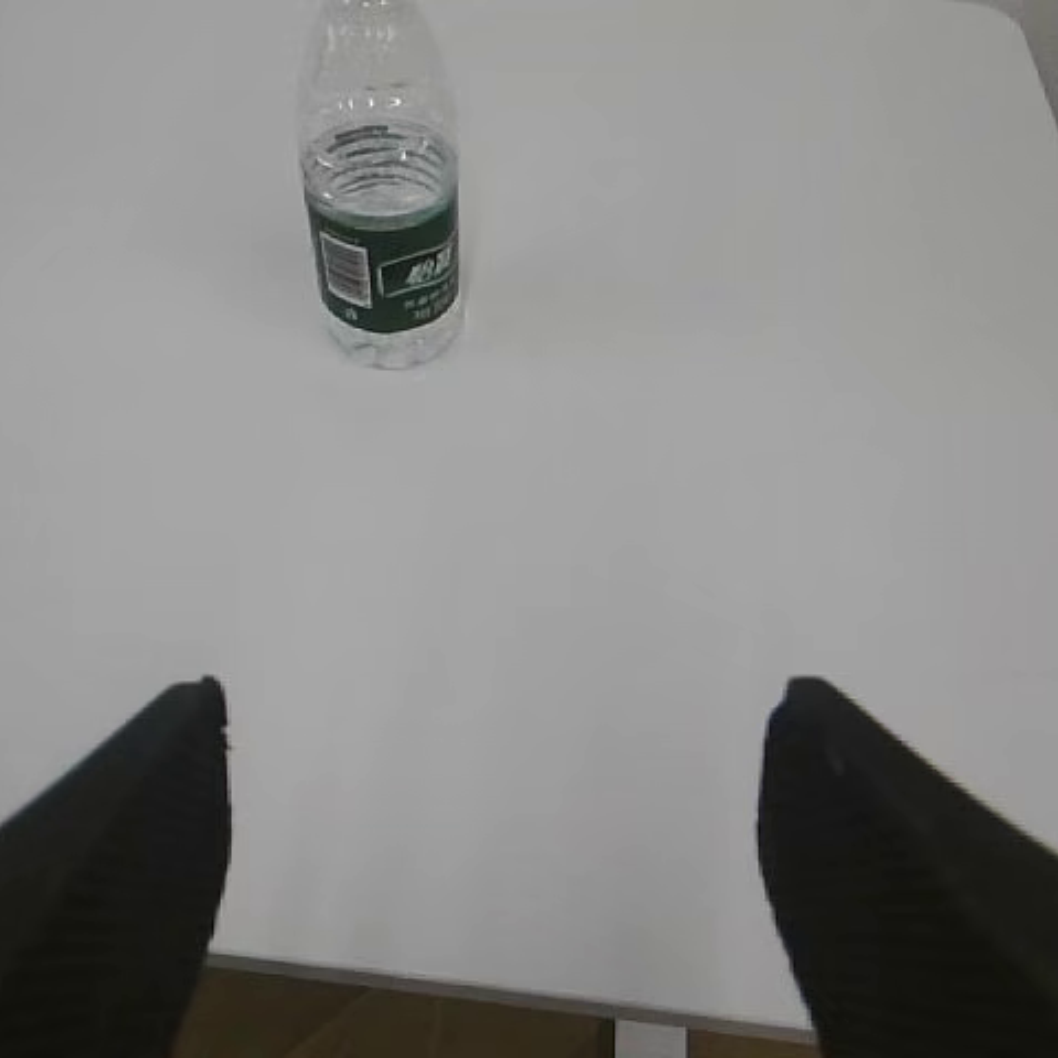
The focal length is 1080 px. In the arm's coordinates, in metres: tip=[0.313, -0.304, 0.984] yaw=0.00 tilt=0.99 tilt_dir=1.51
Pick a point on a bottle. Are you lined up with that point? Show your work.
Bottle: at (375, 100)
Going straight down, the gripper lands at: (410, 996)
Error right in the image ≈ -0.023 m
Error up in the image ≈ 0.266 m
Image right, in the arm's axes = (cos(yaw), sin(yaw)) = (cos(0.00), sin(0.00)) = (1.000, 0.000)
Image up, in the arm's axes = (-sin(yaw), cos(yaw)) = (0.000, 1.000)
Move = error right * image right + error up * image up = -0.023 * (1.000, 0.000) + 0.266 * (0.000, 1.000) = (-0.023, 0.266) m
New position = tip + move = (0.313, -0.304) + (-0.023, 0.266) = (0.290, -0.038) m
Distance to move = sqrt((-0.023)^2 + 0.266^2) = 0.267 m
Lined up (within 0.02 m)? 0.267 >= 0.02, so no
